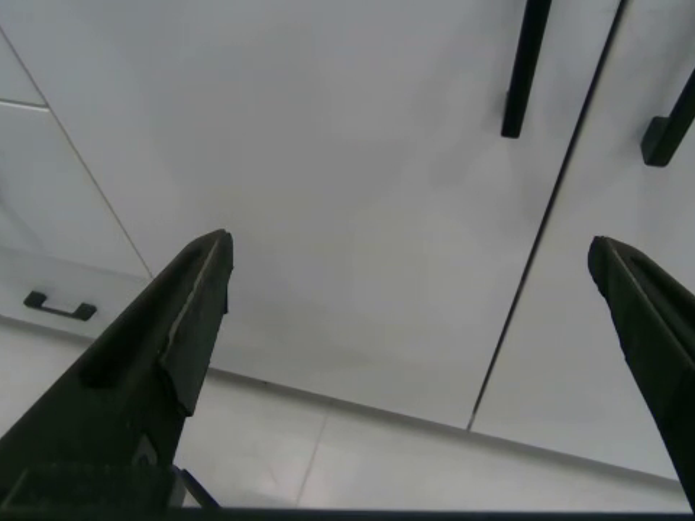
Question: Depth estimate for the surface at 529,306, please. [inches]
Answer: 16.6 inches

Question: what is distance of the surface at 342,259 to the camera
[inches]
Answer: 18.2 inches

Question: From the camera's point of view, is the surface at 543,395 more than 15 inches away? (Y/N)
Answer: Y

Question: Which has the larger distance to the camera, the surface at 138,174 or the surface at 142,83?
Answer: the surface at 138,174

Question: What's the depth of the surface at 12,246 in this frame in inches?
Answer: 26.7 inches

Question: I'm wondering how far the surface at 60,262 is from the surface at 529,306. [inches]
Answer: 24.3 inches

Question: Tell me the distance between the camera and the surface at 60,262. [inches]
Answer: 26.6 inches

Question: How far off is the surface at 138,174 from the surface at 342,259 in inches?
Answer: 8.4 inches

